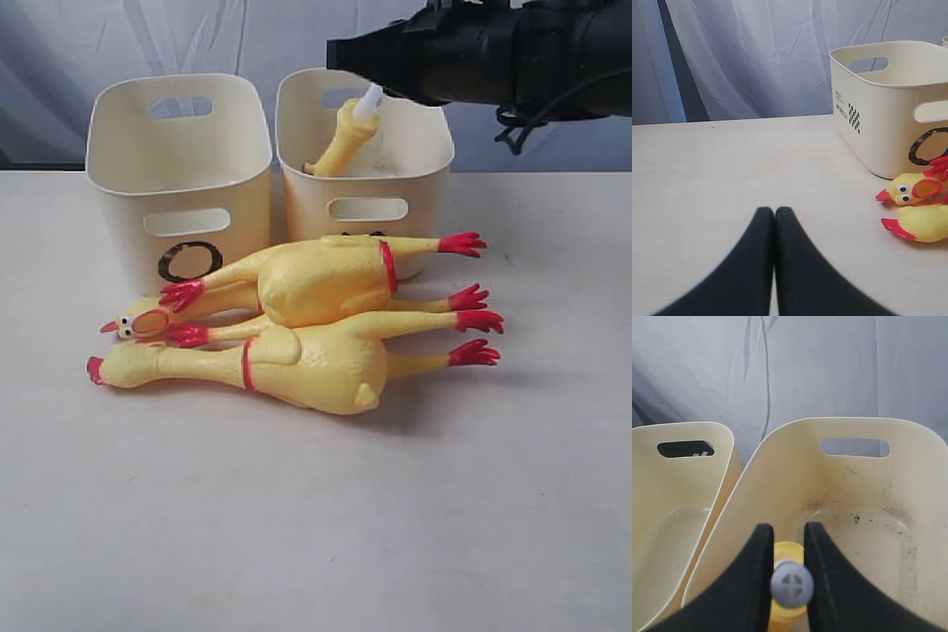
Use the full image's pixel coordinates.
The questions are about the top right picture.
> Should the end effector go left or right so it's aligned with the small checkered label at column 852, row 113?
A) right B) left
A
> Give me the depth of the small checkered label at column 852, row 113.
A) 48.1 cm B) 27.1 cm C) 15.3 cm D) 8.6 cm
A
